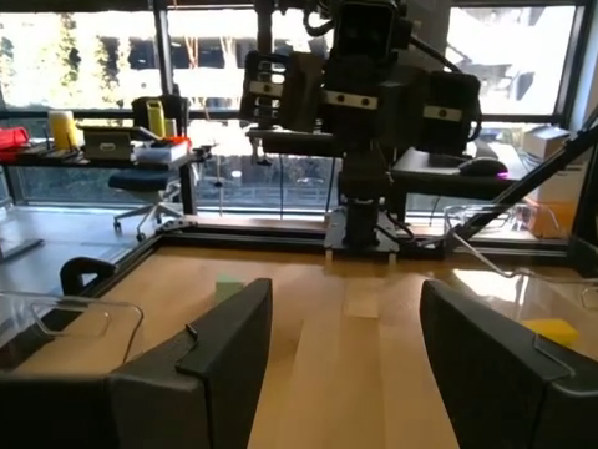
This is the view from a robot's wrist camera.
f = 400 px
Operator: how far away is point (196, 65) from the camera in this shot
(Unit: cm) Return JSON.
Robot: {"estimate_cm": 325.7}
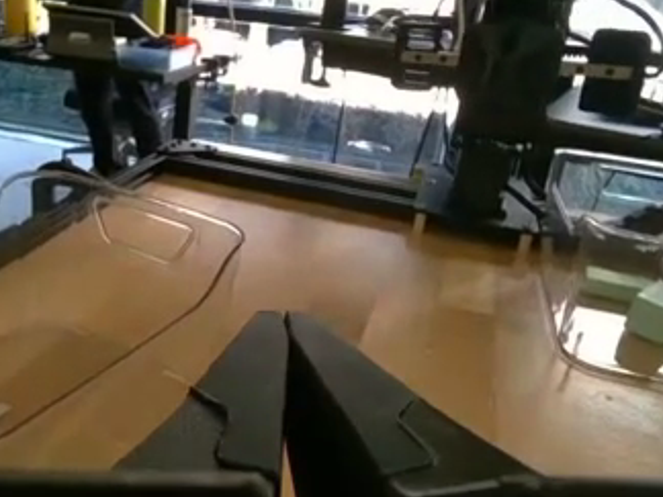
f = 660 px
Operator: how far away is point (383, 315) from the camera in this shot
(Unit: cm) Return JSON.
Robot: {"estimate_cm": 56.1}
